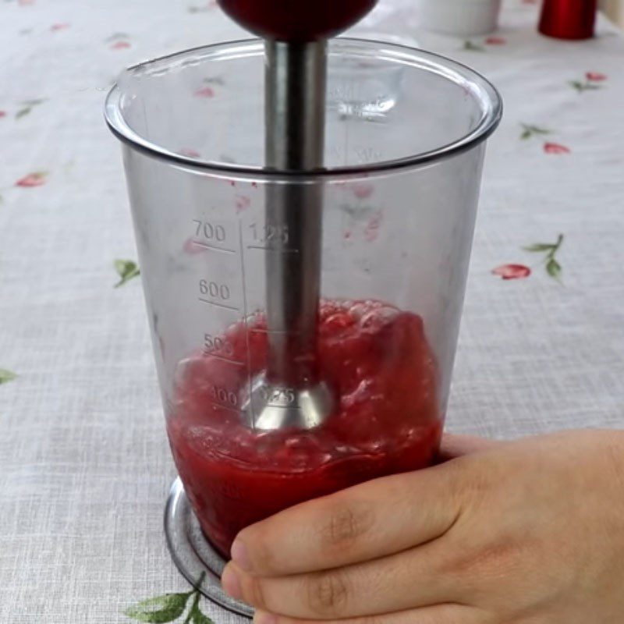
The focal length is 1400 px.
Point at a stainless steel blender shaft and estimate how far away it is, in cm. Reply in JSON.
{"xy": [292, 239], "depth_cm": 40.0}
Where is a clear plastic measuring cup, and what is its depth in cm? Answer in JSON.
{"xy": [250, 249], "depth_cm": 40.5}
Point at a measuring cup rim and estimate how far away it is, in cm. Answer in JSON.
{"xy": [338, 171], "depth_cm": 36.9}
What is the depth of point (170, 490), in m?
0.488
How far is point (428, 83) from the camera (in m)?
0.444
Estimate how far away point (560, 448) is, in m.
0.431
